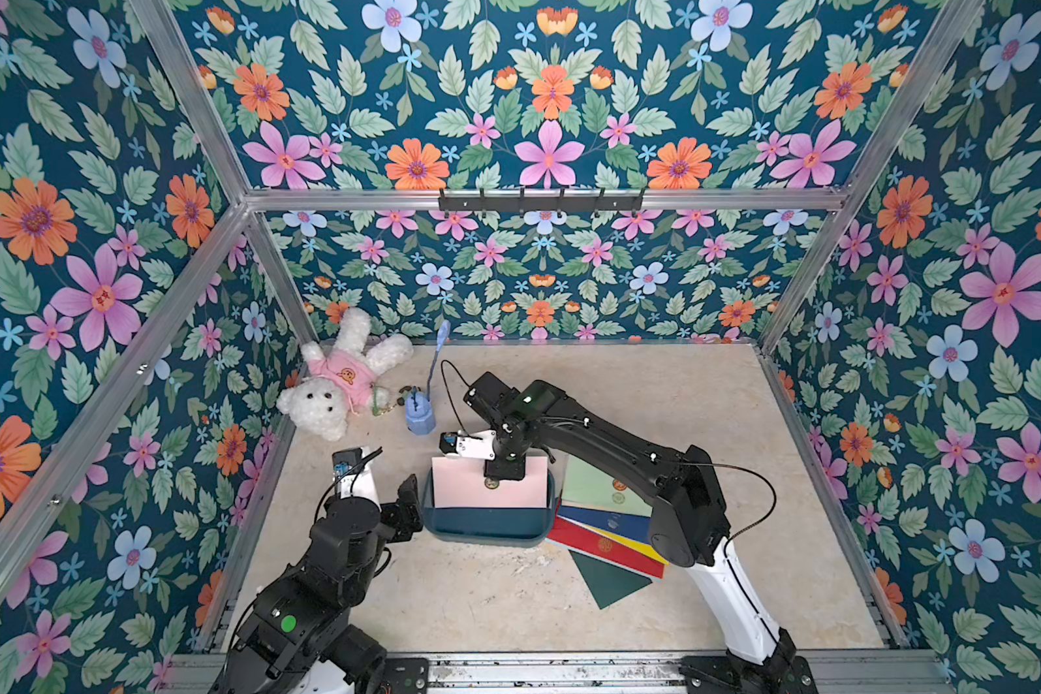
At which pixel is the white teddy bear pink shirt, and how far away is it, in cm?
(341, 382), 104.2 cm
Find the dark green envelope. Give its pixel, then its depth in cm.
(606, 583), 85.6 cm
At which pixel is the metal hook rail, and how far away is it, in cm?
(560, 203), 93.2 cm
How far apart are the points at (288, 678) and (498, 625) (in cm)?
41.0
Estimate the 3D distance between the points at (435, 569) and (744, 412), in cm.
75.8
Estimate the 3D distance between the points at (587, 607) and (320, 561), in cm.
50.1
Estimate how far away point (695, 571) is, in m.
0.590
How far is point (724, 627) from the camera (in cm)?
65.4
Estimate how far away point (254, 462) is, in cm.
103.0
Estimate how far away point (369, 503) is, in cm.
54.7
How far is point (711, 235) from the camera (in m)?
1.034
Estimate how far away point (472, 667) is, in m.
0.771
